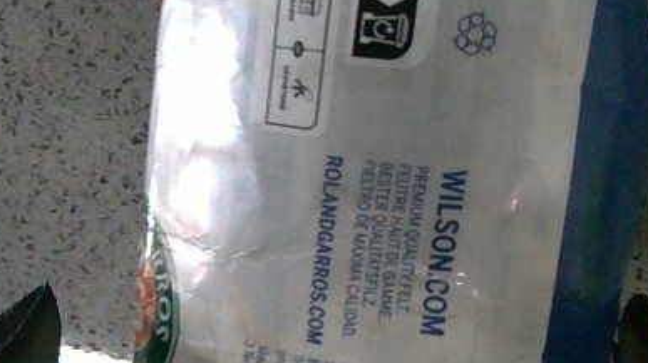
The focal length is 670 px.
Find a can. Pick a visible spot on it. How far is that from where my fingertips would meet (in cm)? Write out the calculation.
Where the fingertips would meet: at (322, 309), depth ≈ 10.0 cm
Can: at (404, 154), depth ≈ 7.5 cm
Ahead = object depth - fingertip depth = 7.5 - 10.0 = -2.5 cm
Right of the fingertips ≈ 0.7 cm
Down from the fingertips ≈ -2.3 cm
Straight-line distance = √(ahead² + right² + down²) = √((-2.5)² + 0.7² + (-2.3)²) = 3.5 cm
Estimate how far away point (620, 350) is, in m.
0.10
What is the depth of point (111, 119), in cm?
16.4
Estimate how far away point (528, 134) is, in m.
0.07
